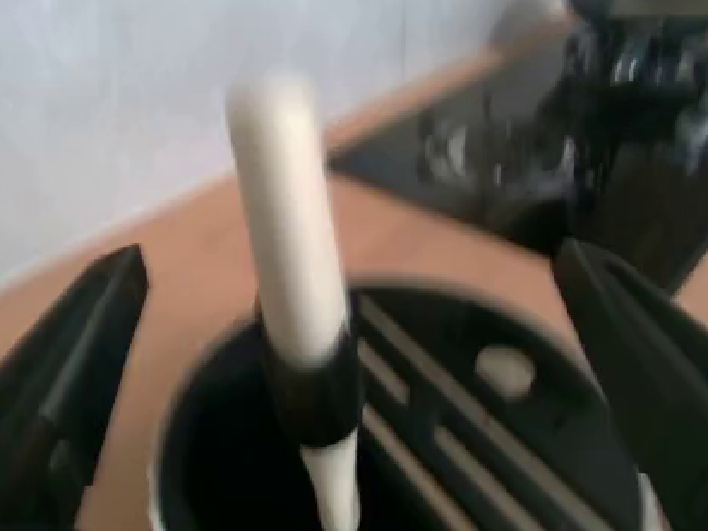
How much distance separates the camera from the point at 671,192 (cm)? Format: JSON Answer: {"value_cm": 67}
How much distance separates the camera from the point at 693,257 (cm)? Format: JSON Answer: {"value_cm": 57}
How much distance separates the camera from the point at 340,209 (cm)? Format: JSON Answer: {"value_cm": 64}
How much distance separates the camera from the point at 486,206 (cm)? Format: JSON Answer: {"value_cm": 65}
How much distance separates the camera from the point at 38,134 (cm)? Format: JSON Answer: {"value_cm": 52}
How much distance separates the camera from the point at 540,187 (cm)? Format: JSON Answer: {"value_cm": 68}
